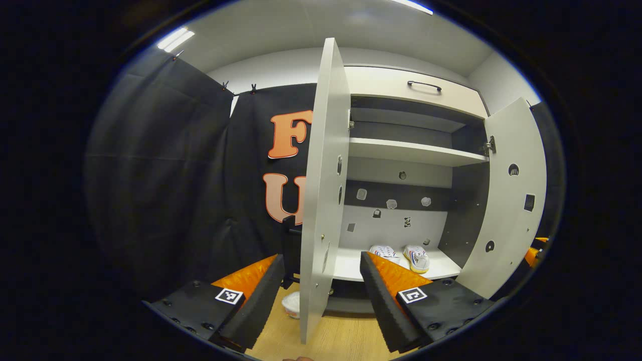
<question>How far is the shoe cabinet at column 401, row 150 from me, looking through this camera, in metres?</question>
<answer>0.439 m</answer>
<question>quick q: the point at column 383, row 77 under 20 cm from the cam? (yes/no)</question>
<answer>no</answer>
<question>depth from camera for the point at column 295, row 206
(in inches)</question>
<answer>32.9 in</answer>
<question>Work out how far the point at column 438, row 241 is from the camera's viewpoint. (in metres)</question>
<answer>0.568 m</answer>
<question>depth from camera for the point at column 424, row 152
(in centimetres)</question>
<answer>40.9 cm</answer>
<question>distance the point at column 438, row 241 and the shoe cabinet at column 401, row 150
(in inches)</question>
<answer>21.6 in</answer>
